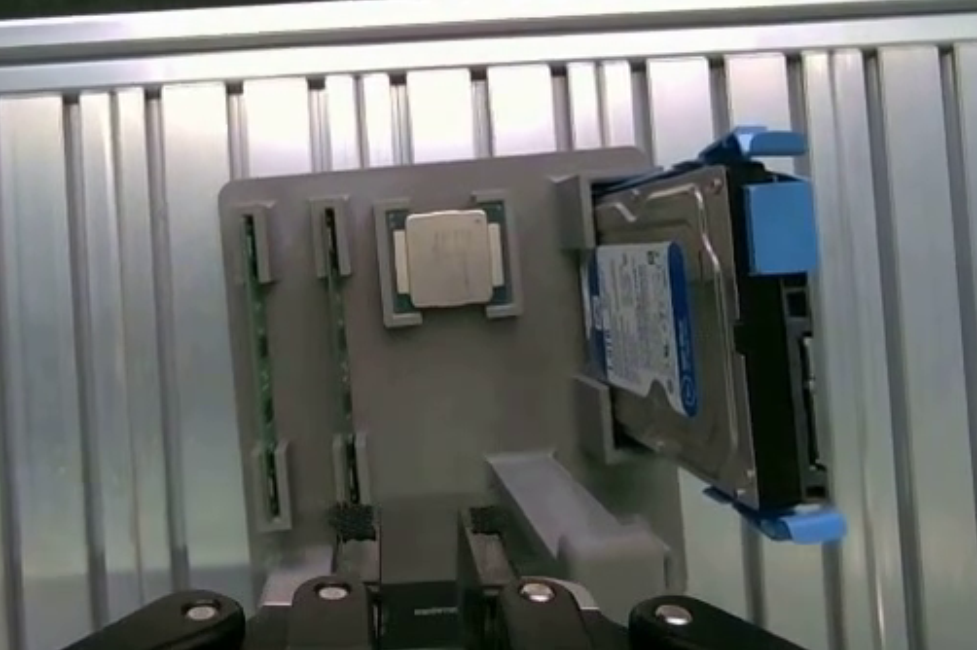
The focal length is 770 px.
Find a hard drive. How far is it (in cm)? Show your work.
Position in the image: (701, 261)
Edges: (694, 165), (711, 491)
Size in pixels = √((711 - 694)² + (491 - 165)²) = 326 px
Physical size ≈ 10.5 cm
Depth = focal length · physical size / size in pixels = 770 · 10.5 / 326 = 24.8 cm
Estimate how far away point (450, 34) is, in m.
0.38
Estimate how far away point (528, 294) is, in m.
0.37
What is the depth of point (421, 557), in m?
0.36
